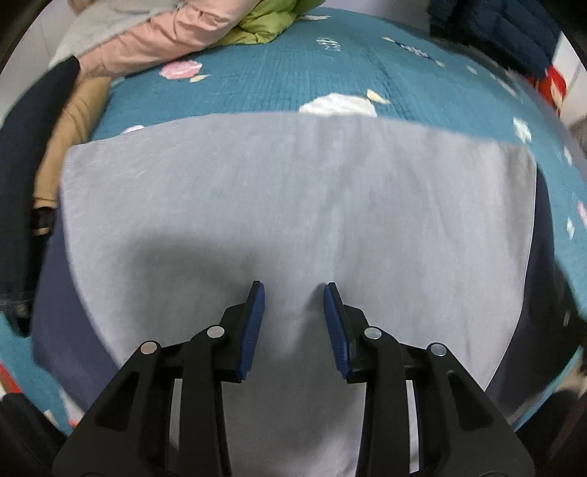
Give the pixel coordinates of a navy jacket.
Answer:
[495,33]

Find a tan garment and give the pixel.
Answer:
[73, 128]

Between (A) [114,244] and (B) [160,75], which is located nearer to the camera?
(A) [114,244]

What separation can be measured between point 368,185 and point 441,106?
233mm

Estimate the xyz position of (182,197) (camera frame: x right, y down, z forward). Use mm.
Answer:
(-72, -25, 131)

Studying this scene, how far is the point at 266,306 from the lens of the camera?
4.40 inches

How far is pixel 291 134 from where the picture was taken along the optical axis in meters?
0.15

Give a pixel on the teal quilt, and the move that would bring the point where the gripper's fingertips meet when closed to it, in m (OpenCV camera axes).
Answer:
(293, 80), offset (-0.001, -0.223, 0.096)

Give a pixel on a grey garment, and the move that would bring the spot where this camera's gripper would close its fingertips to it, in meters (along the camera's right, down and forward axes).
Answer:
[293, 183], offset (0.000, -0.068, 0.007)

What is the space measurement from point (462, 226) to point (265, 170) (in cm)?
14.7

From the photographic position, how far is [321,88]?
22.0 centimetres

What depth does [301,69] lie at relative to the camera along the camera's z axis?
0.796ft

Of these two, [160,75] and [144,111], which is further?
[160,75]

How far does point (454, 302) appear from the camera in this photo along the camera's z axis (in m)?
0.11

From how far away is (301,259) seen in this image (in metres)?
0.12

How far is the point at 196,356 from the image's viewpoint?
0.06m

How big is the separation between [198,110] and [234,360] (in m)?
0.24

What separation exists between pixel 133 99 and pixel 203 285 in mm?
320

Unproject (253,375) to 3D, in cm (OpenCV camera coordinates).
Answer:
(-2.1, 7.1, 9.7)

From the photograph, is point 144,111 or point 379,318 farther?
point 144,111

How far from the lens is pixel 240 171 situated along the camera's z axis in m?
0.14
